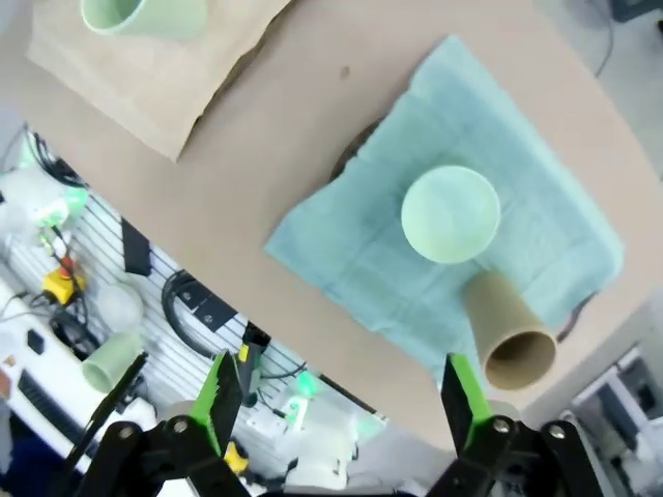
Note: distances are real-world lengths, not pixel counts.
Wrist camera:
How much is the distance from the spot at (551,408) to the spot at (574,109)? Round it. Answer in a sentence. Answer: In the real scene, the spot at (551,408) and the spot at (574,109) are separated by 188 cm, point to point.
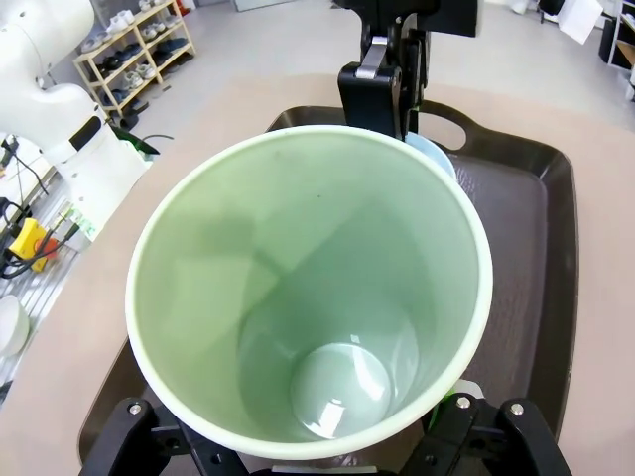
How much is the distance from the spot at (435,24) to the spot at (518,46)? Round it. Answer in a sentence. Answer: In the real scene, the spot at (435,24) and the spot at (518,46) are separated by 262 cm, point to point.
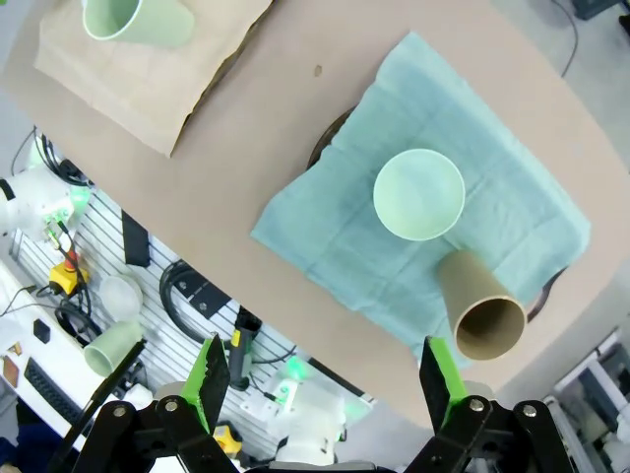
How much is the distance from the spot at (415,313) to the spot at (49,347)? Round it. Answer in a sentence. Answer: In the real scene, the spot at (415,313) and the spot at (49,347) are separated by 98 cm, point to point.
